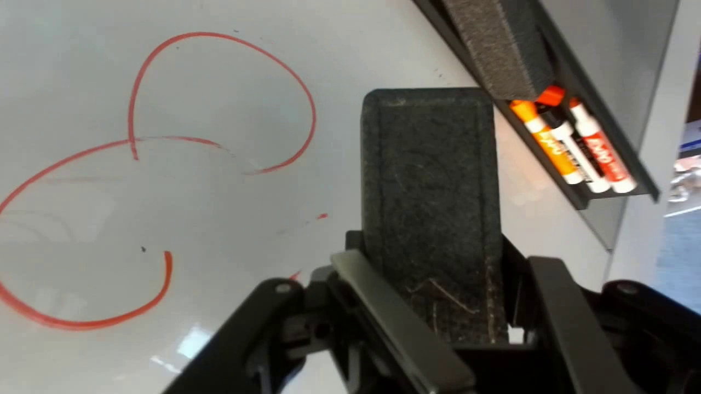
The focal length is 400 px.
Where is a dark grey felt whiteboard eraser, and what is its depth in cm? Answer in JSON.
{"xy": [431, 227], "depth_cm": 13.9}
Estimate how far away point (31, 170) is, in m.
0.196
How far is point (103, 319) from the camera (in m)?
0.205
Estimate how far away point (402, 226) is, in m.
0.139
